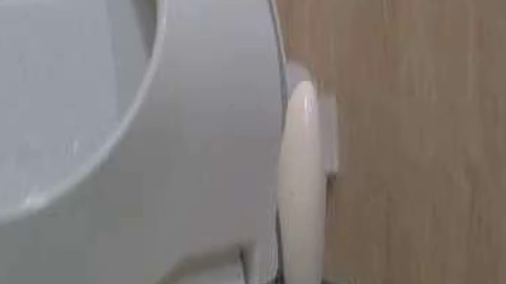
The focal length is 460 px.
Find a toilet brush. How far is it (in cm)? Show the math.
Pixel: (302, 190)
Opposite edges: (278, 215), (325, 215)
Apparent size = 325 - 278 = 47 px
Physical size ≈ 1.8 cm
Depth = focal length * physical size / apparent size = 460 * 1.8 / 47 = 17.6 cm
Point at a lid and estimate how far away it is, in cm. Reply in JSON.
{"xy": [37, 23], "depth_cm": 30.8}
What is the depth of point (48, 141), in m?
0.296
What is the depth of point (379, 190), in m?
0.629
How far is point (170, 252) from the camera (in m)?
0.276
